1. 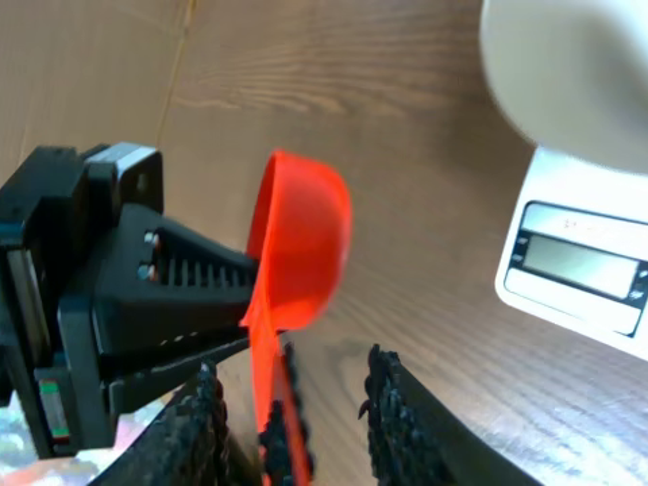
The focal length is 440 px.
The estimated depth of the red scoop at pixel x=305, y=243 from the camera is 0.137 meters.
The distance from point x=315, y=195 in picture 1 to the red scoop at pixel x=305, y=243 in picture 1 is 0.017 meters.
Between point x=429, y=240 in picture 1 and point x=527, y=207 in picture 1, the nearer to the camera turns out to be point x=527, y=207 in picture 1.
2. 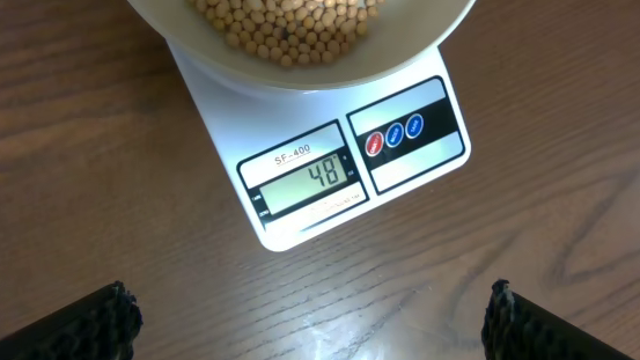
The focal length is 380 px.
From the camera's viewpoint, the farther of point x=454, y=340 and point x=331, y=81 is point x=454, y=340.
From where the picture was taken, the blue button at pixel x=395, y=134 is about 0.239 meters away.
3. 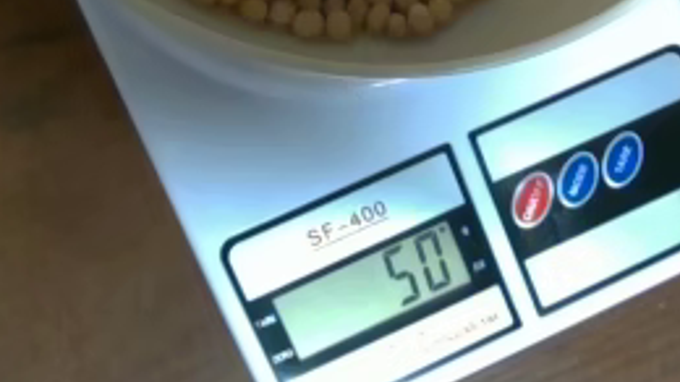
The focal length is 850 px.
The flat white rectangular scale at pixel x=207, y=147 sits 0.225 meters from the camera.
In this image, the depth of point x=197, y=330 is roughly 0.243 meters.
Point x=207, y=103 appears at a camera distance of 0.226 meters.
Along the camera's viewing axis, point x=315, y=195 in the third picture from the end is 0.142 meters out.
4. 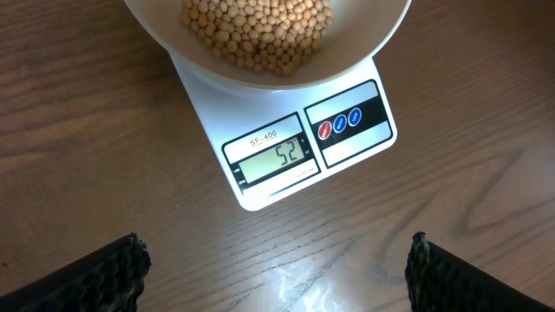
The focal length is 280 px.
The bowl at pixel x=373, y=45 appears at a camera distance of 0.157 meters.
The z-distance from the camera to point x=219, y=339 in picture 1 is 0.158 meters.
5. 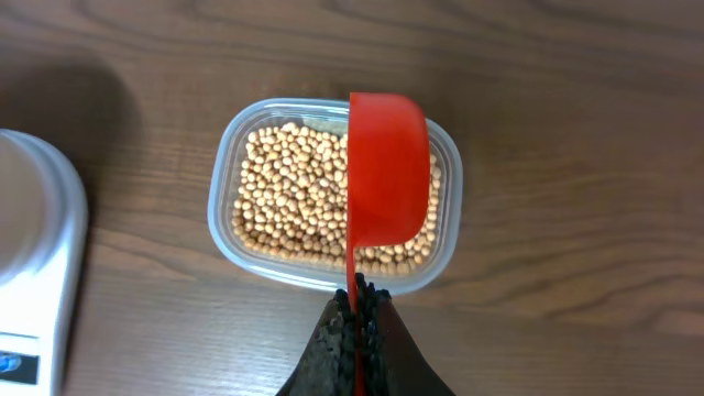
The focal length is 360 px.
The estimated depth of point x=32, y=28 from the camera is 0.334 meters.
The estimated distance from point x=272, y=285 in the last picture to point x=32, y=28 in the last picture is 0.332 meters.
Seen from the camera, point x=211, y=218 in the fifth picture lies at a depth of 0.227 meters.
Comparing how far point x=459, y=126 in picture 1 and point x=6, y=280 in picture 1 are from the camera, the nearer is point x=6, y=280 in picture 1.
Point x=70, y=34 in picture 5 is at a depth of 0.330 meters.
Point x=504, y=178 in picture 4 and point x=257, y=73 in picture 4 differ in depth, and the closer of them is point x=257, y=73 in picture 4.
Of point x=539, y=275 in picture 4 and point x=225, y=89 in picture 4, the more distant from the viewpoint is point x=539, y=275 in picture 4.
